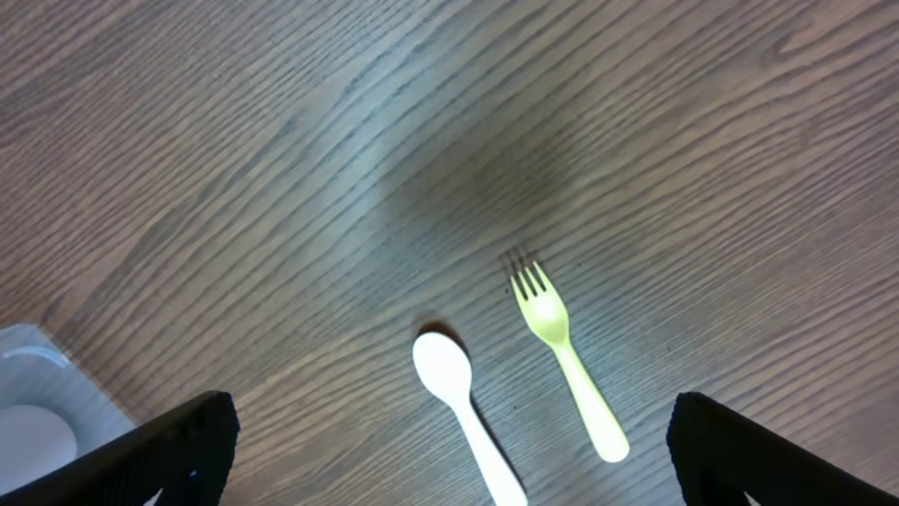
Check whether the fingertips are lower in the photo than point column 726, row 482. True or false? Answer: False
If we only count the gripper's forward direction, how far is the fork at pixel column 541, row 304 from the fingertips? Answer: ~16.9 centimeters
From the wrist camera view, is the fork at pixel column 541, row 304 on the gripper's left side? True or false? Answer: False
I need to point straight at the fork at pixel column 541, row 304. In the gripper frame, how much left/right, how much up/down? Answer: Right 5.8 centimeters; down 7.4 centimeters
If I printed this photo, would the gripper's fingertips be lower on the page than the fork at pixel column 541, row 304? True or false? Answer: True
